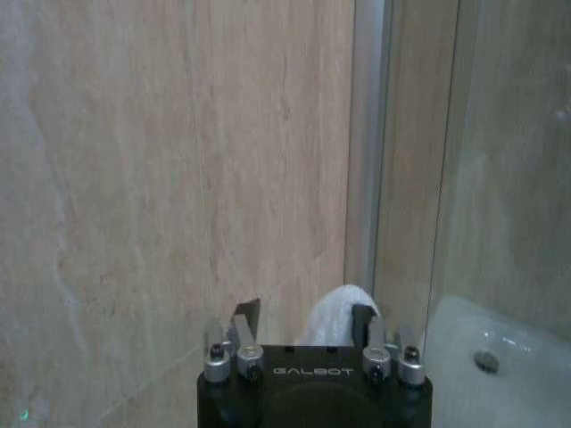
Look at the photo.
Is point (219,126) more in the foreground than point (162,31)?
No
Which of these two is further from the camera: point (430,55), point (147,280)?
Point (430,55).
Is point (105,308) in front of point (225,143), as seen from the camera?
Yes
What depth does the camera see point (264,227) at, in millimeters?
Around 337 millimetres.
